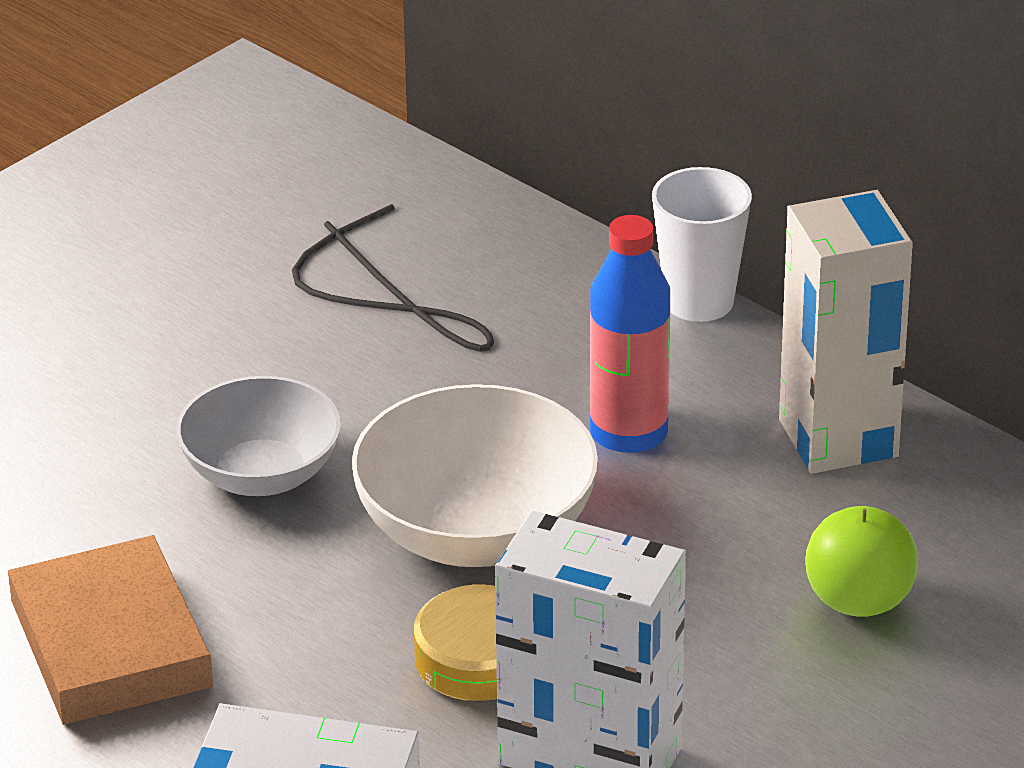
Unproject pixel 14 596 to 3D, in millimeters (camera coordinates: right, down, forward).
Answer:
(-334, 143, 2578)

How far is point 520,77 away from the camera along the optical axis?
325.7cm

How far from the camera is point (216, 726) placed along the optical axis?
2.387 meters

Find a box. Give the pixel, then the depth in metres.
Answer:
[109,629], 2.531 metres

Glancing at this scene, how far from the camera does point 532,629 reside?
7.819 feet

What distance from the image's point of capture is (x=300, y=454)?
271.6 centimetres

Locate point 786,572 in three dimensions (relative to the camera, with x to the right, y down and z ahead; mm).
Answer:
(187, 128, 2615)

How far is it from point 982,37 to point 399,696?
711 mm

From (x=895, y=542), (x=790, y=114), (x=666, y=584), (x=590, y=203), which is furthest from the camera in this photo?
(x=590, y=203)

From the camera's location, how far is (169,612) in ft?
8.346

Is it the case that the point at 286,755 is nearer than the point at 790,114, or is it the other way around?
the point at 286,755

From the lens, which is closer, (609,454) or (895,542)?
(895,542)

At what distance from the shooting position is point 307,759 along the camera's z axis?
236.2 centimetres

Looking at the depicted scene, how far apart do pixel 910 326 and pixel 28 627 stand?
0.843 m

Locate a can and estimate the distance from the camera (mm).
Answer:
(459,643), 2507 mm

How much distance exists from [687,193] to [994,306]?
0.960ft

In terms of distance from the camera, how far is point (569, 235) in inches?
115.48

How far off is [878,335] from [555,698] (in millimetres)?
396

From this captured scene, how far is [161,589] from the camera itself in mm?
2563
